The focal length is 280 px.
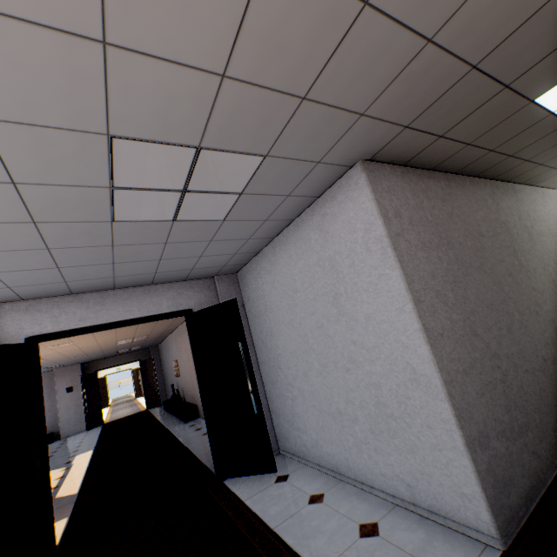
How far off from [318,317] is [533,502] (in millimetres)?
2222

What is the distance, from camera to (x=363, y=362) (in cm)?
270

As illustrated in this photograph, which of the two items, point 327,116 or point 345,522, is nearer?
point 327,116

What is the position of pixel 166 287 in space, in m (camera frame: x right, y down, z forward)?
(-1.78, 0.15, 4.43)

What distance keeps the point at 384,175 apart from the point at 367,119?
27.7 inches

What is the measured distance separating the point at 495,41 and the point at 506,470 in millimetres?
2895

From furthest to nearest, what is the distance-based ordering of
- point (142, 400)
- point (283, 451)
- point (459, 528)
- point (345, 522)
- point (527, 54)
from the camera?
point (142, 400) > point (283, 451) > point (345, 522) > point (459, 528) > point (527, 54)

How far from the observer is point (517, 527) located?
195 cm

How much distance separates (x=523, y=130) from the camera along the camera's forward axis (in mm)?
2705

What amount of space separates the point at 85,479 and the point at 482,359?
24.1ft

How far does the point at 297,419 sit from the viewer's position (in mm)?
3855

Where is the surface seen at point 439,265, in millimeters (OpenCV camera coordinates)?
(1456, -114, 2525)

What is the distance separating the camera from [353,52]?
1.44 m

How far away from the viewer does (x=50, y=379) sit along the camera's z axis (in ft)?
41.8

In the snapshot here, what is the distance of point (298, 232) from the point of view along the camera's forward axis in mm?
3332

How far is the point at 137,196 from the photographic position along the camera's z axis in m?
2.11

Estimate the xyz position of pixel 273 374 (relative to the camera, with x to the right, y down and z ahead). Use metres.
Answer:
(-0.07, 1.48, 4.28)

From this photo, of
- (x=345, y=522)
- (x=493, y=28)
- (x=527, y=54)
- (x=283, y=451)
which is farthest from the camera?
(x=283, y=451)

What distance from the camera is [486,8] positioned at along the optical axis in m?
1.40

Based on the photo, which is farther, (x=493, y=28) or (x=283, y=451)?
(x=283, y=451)

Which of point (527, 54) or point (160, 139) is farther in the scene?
point (527, 54)

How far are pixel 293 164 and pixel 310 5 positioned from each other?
1.09 m

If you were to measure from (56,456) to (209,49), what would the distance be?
39.7ft
